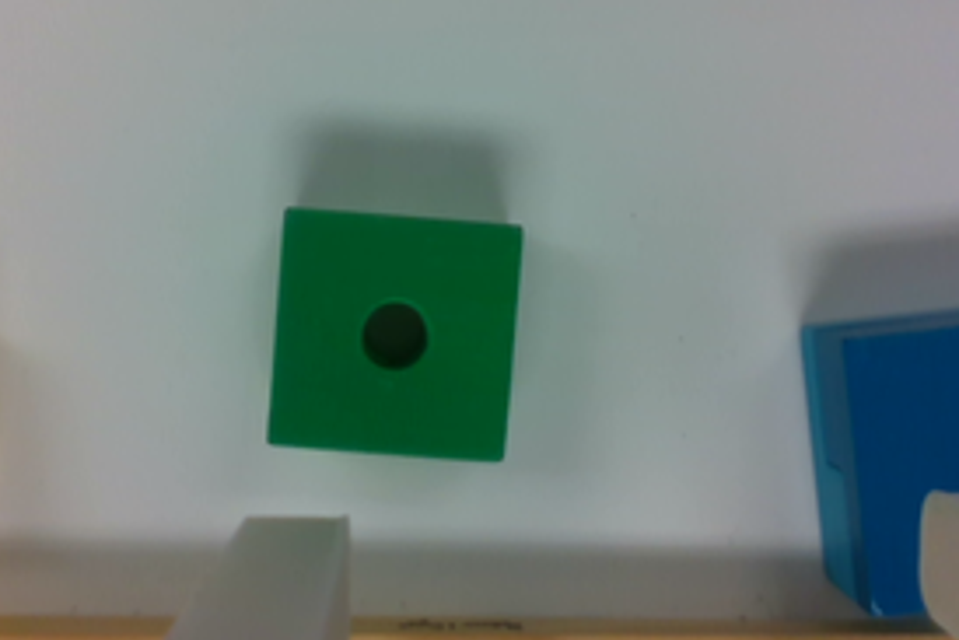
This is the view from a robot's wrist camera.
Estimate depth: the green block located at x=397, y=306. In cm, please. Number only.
27.8
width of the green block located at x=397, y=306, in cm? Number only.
5.9
